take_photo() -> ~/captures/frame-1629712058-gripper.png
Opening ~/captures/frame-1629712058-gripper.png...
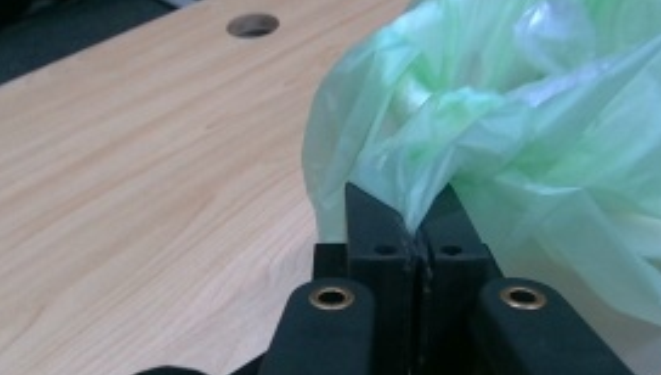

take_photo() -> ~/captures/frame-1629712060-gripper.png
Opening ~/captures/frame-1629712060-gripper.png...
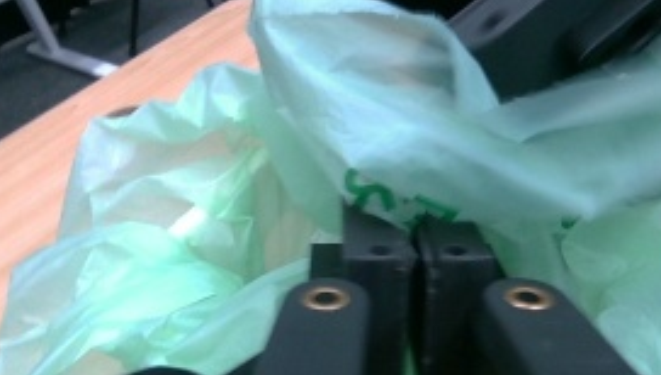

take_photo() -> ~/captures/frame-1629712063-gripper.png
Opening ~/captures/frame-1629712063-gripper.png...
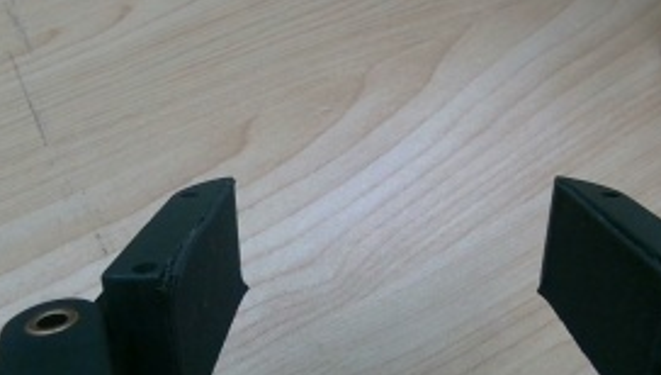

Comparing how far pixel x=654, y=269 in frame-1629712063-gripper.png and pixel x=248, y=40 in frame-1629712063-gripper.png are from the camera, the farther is pixel x=248, y=40 in frame-1629712063-gripper.png.
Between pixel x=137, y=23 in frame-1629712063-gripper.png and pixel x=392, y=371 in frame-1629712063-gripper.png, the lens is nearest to pixel x=392, y=371 in frame-1629712063-gripper.png.
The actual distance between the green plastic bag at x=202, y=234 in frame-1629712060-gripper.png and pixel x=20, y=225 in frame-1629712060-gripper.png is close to 12.7 in.
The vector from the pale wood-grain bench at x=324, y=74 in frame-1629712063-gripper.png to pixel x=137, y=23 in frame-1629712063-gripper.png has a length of 3.6 in.
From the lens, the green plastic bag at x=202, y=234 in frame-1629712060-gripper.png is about 5.2 in away.
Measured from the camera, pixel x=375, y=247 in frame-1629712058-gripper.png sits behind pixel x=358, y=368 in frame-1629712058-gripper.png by 1.0 in.
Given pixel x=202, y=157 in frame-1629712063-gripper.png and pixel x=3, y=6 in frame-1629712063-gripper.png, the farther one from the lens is pixel x=3, y=6 in frame-1629712063-gripper.png.
